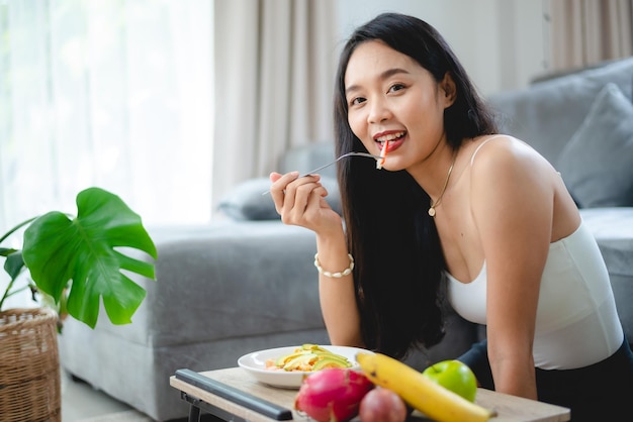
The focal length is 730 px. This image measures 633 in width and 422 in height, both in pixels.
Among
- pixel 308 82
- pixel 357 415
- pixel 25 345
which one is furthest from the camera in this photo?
pixel 308 82

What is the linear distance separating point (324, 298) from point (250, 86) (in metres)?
2.25

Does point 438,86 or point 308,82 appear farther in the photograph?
point 308,82

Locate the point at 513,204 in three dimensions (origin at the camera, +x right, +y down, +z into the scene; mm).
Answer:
(299, -10, 1104)

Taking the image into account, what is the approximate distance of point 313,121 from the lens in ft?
12.4

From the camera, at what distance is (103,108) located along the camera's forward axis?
3242mm

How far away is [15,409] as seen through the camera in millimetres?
1581

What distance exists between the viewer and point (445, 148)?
4.41 ft

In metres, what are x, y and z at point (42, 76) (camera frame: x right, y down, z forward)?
(-1.16, -0.57, 3.07)

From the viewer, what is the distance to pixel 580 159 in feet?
8.02

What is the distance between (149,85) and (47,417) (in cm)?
202

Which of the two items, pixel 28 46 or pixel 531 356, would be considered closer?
pixel 531 356

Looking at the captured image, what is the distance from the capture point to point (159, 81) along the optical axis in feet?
11.1

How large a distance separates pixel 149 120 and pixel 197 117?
0.25m

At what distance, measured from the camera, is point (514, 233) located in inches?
43.2

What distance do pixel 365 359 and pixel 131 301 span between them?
848 mm

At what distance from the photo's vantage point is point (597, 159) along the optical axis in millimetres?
2395

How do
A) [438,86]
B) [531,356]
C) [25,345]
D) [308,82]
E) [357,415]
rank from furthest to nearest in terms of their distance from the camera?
[308,82], [25,345], [438,86], [531,356], [357,415]

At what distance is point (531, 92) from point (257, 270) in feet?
4.56

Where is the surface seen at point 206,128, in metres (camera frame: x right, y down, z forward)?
(-0.54, -0.40, 3.55)

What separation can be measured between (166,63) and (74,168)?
2.16 ft

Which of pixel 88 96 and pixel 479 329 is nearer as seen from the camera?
pixel 479 329

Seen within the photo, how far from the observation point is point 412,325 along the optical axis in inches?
59.0
